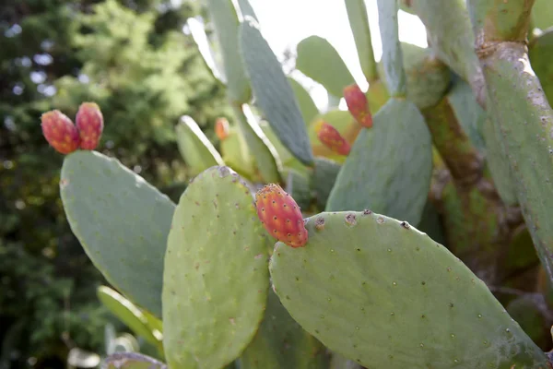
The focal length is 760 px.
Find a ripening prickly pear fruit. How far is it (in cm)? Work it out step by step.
Position in the image: (281, 216)
Endpoints: (263, 187), (300, 246)
Apparent size = sqrt((300 - 263)^2 + (246 - 187)^2) = 70 px
Physical size ≈ 7.1 cm
Depth = focal length * physical size / apparent size = 760 * 7.1 / 70 = 77.1 cm
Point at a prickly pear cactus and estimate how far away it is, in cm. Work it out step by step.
Position in the image: (119, 223)
Endpoints: (80, 151), (159, 315)
Apparent size = sqrt((159 - 80)^2 + (315 - 151)^2) = 182 px
Physical size ≈ 25.4 cm
Depth = focal length * physical size / apparent size = 760 * 25.4 / 182 = 106.1 cm
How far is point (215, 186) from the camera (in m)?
0.887
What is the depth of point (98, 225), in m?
1.051
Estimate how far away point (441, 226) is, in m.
1.203
